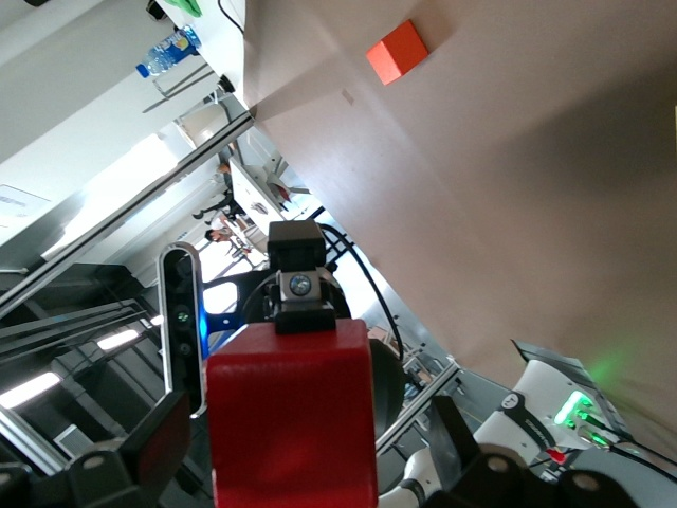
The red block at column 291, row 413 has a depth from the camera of 141 millimetres.
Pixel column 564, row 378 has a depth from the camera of 797 millimetres.
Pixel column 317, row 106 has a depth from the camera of 863 millimetres.
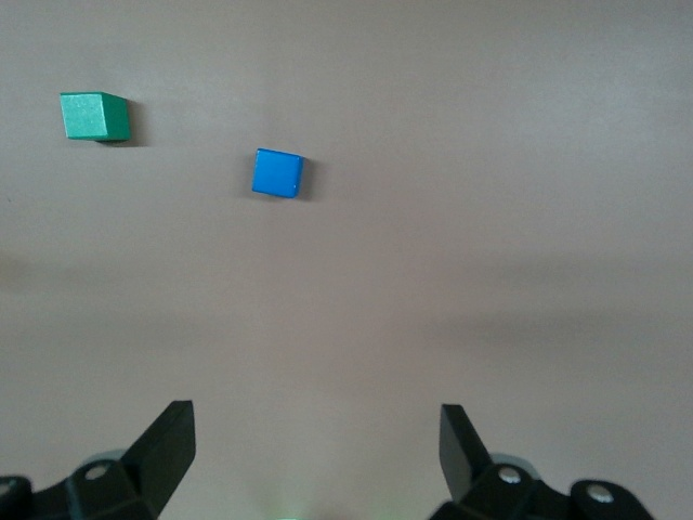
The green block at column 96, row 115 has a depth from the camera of 462 millimetres.
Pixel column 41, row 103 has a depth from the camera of 508 millimetres.
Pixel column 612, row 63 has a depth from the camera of 487 millimetres.
